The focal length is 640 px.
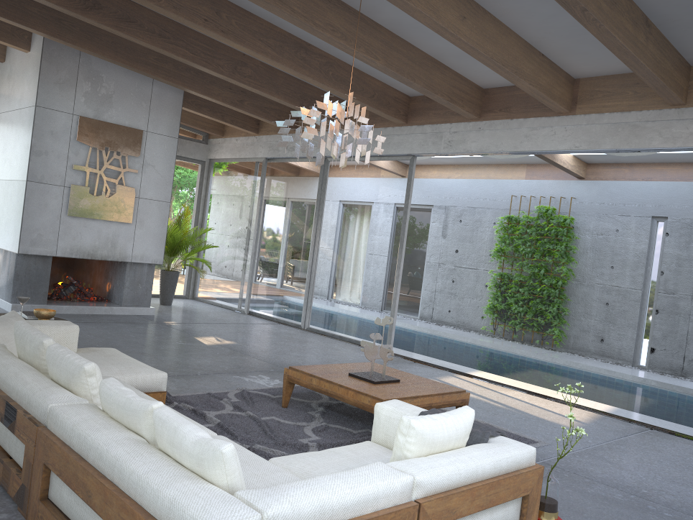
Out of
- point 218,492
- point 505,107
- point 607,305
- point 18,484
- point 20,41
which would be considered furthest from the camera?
point 607,305

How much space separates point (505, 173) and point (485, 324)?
9.84ft

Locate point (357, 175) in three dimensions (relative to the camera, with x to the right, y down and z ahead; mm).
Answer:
(166, -1266, 9501)

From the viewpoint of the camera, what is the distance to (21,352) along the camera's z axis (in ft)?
12.1

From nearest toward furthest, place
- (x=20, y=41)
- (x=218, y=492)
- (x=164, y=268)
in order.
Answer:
(x=218, y=492) < (x=20, y=41) < (x=164, y=268)

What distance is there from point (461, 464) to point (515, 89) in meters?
5.73

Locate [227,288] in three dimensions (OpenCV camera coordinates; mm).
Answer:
(-2161, 508, 11570)

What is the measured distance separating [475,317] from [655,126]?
6859mm

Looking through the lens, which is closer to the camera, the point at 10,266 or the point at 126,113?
the point at 10,266

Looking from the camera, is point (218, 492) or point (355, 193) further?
point (355, 193)

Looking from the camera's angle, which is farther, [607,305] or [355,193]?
[607,305]

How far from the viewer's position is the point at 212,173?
1223cm

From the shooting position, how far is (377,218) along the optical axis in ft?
30.0

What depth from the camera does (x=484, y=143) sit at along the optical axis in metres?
7.77

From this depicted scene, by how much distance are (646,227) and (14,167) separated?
31.6 ft

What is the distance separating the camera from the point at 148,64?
848cm

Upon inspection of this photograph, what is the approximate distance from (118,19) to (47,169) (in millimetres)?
2438

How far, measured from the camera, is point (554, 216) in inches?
453

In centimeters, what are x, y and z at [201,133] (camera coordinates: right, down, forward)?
(-277, -242, 1217)

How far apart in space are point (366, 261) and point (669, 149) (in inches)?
168

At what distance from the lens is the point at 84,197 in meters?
8.64

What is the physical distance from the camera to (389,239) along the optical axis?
352 inches

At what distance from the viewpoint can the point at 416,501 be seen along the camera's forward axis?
8.32 feet
